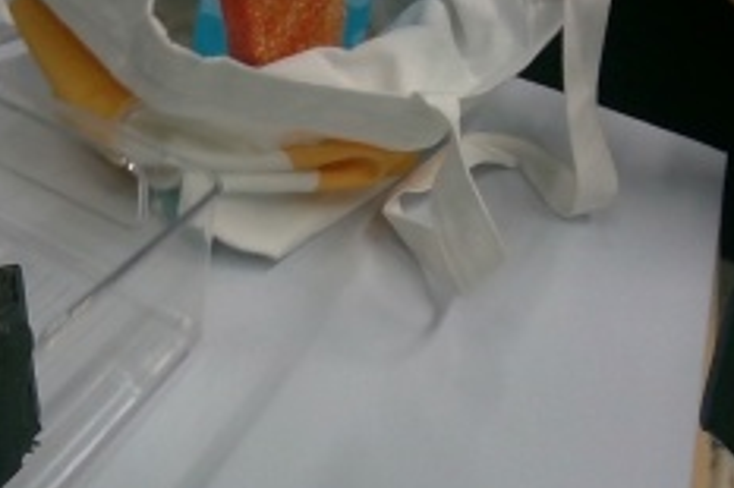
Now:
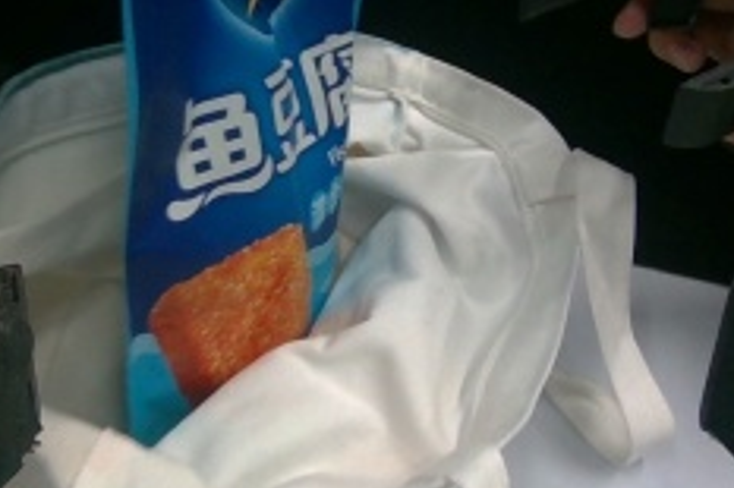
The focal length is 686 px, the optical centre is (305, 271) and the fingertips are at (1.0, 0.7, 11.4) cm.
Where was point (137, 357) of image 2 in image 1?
[203, 14]
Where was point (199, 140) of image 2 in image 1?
out of view
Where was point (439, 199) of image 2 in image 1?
out of view
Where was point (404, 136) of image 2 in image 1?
out of view
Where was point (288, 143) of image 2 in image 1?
out of view
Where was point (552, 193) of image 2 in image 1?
out of view
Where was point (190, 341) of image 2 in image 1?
[245, 18]
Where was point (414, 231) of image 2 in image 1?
[435, 6]
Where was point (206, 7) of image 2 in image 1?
out of view
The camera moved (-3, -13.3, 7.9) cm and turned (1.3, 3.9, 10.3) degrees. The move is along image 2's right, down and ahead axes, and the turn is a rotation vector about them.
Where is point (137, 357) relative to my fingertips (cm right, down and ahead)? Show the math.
Same point in image 1: (203, 14)
Lens distortion: small
Without the rotation = (203, 14) rotated by (-1.3, -3.9, -10.3) degrees = (112, 55)
Parallax in y = 55 - 357 = -302 px
Pixels from centre = 55 - 271 = -216 px
Depth = (focal length * move down - pixels from centre * move ahead) / parallax = (686 * (-13.3) - (-216) * 7.9) / (-302) = (-9123.8 - (-1706.4)) / (-302) = -7417.4 / (-302) = 24.6 cm
Right of the camera = (x - centre x) * depth / focal length = (137 - 305) * 24.6 / 686 = -6.0 cm
Down from the camera = (y - centre y) * depth / focal length = (357 - 271) * 24.6 / 686 = 3.1 cm
Offset = (right, down, depth) - fingertips = (-6.0, 3.1, 24.6) - (1.0, 0.7, 11.4) = (-7.0, 2.4, 13.2) cm
If I closed now, would that point be between the fingertips? no
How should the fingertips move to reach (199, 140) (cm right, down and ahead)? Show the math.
Same point in image 1: out of view, so can't triangulate
Estimated depth ~ 21.6 cm
Right of the camera = (x - centre x) * depth / focal length = (199 - 305) * 21.6 / 686 = -3.3 cm
Down from the camera = (y - centre y) * depth / focal length = (140 - 271) * 21.6 / 686 = -4.1 cm
Offset = (right, down, depth) - fingertips = (-3.3, -4.1, 21.6) - (1.0, 0.7, 11.4) = (-4.3, -4.8, 10.2) cm
If I closed now, would that point be between the fingertips? no
